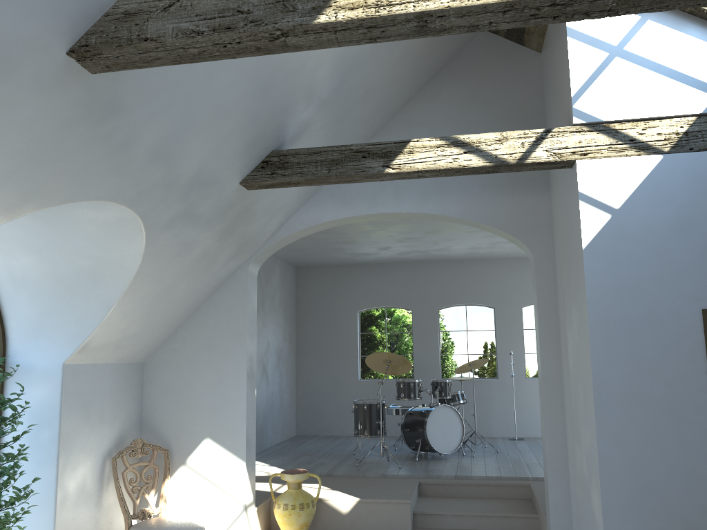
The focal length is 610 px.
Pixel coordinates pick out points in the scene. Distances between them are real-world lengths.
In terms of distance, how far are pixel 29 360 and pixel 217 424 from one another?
1.67 meters

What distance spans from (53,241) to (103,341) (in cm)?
98

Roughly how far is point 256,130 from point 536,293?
2.71 meters

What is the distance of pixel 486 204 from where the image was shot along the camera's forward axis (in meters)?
5.38

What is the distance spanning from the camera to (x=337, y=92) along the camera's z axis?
452cm

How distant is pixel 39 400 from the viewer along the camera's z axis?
461 cm

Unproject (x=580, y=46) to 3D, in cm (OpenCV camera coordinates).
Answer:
(153, -148, 414)

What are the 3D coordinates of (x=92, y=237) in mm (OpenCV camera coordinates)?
(-1767, -184, 4139)

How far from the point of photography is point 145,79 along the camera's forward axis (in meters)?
3.00

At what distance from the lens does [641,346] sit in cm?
380

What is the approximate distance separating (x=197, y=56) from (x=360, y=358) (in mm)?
8482

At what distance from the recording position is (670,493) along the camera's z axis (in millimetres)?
3652

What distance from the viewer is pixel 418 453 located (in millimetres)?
7808

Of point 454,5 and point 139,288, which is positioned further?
point 139,288

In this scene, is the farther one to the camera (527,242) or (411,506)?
(411,506)

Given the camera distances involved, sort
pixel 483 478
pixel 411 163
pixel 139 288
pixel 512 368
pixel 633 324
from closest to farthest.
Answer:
pixel 633 324 → pixel 411 163 → pixel 139 288 → pixel 483 478 → pixel 512 368

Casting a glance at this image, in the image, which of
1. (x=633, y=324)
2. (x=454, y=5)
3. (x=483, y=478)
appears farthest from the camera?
(x=483, y=478)

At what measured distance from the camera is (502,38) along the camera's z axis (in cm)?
557

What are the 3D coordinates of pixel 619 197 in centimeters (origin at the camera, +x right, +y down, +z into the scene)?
(172, -44, 395)

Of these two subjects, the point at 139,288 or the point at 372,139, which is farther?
the point at 372,139

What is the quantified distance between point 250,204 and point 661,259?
298 cm

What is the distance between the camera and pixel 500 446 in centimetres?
889

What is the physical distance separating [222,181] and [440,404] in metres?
5.52
